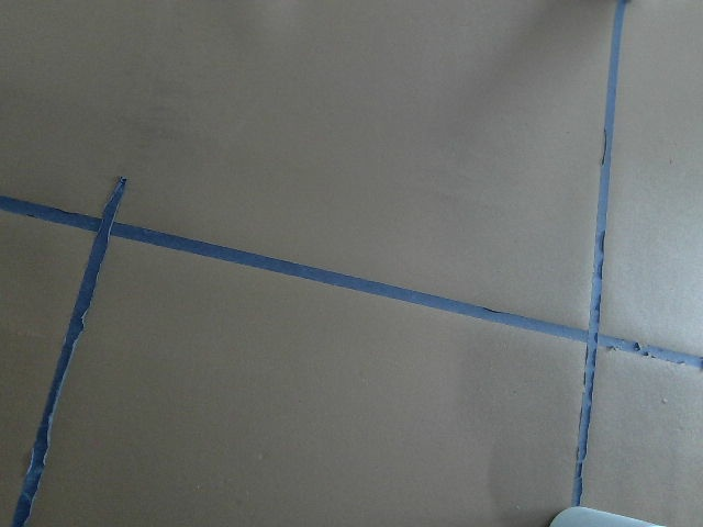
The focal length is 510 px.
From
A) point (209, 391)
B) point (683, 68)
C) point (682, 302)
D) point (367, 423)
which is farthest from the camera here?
point (683, 68)

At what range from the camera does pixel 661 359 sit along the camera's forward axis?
1.510 feet

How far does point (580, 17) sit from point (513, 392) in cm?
36.5

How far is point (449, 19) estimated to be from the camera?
45.7 centimetres

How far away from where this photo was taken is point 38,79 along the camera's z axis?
1.193 ft

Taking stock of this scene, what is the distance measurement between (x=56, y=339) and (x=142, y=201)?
11.0 cm

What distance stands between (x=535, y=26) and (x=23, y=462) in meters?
0.542

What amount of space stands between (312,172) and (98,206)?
6.19 inches

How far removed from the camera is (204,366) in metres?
0.363

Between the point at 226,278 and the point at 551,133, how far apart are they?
1.039ft

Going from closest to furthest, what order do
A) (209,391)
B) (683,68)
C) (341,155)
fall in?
(209,391), (341,155), (683,68)

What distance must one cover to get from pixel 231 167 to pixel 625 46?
0.406 m

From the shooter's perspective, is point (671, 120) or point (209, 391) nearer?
point (209, 391)

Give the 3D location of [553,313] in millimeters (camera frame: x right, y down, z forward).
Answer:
(173, 40, 439)

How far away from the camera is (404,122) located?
0.430 m

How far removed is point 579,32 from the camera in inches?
19.34

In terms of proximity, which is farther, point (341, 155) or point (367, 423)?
point (341, 155)

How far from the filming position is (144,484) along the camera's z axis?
34.2 cm

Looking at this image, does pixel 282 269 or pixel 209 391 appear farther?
pixel 282 269

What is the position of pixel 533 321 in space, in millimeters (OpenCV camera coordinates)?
(154, 46, 433)

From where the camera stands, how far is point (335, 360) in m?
0.386

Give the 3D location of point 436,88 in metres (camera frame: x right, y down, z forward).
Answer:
(0.073, -0.154, 0.443)

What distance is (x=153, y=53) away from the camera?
1.266 ft
